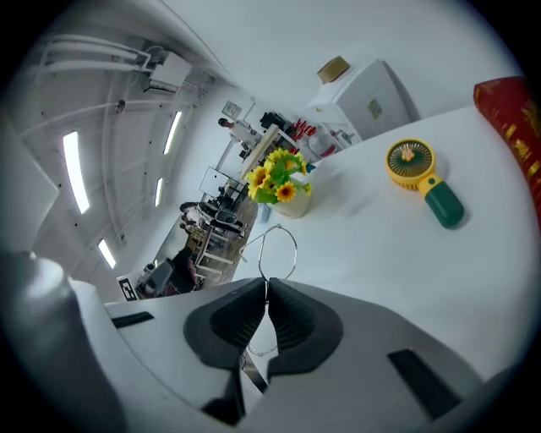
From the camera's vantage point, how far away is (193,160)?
14.026 feet

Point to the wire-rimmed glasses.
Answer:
(277, 250)

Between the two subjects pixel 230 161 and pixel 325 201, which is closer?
pixel 325 201

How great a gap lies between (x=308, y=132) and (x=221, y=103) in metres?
3.99

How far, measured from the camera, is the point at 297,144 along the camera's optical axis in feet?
4.89

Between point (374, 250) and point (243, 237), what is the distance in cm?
307.4

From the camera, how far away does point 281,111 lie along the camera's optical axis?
2.38m

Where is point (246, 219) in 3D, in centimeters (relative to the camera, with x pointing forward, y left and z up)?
(350.5, 59.0, -10.9)

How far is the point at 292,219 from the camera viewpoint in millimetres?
376

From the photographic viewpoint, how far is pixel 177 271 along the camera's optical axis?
24.7cm

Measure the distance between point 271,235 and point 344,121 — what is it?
489 mm

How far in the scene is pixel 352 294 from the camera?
15.6 cm

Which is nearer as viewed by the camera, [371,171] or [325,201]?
[371,171]

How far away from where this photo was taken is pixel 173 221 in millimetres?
4534

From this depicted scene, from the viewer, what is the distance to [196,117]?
3.46 metres

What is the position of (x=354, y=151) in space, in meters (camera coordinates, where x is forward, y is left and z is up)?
(0.266, -0.217, 0.159)

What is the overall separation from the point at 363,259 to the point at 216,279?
13.001 feet

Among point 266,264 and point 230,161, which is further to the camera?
point 230,161
